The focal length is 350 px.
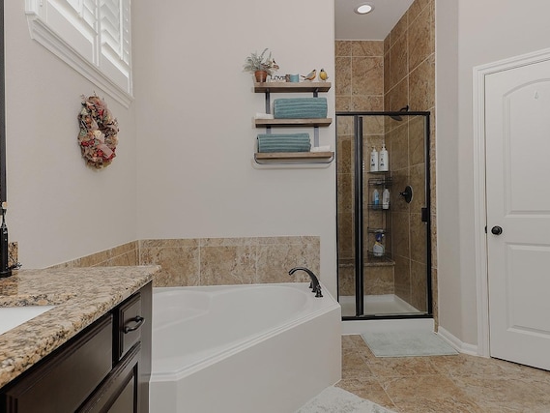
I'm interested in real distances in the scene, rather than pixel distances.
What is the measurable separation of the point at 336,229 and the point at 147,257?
60.7 inches

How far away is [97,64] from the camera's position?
76.9 inches

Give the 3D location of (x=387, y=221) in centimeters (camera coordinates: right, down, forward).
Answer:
(102, 13, 319)

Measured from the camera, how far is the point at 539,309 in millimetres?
2346

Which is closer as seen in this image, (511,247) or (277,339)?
(277,339)

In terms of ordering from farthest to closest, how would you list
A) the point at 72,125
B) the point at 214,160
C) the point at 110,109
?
the point at 214,160 → the point at 110,109 → the point at 72,125

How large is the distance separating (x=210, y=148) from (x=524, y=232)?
233cm

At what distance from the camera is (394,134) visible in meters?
3.12

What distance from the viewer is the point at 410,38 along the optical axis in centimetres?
340

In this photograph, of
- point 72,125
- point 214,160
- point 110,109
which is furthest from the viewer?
point 214,160

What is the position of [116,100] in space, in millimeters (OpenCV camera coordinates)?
(-1034, -694, 2331)

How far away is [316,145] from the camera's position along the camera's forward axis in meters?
2.78

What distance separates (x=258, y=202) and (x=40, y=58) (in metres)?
1.65

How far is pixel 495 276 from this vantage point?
2.51 meters

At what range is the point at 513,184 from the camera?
242 centimetres

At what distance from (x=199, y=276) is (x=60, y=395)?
207 cm

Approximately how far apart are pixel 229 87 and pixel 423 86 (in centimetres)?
175

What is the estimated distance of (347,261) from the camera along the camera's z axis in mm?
3120

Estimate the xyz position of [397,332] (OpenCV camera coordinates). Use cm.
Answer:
(105, 108, 301)

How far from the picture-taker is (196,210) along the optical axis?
2765 mm

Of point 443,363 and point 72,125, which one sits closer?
point 72,125

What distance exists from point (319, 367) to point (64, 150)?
5.86 feet
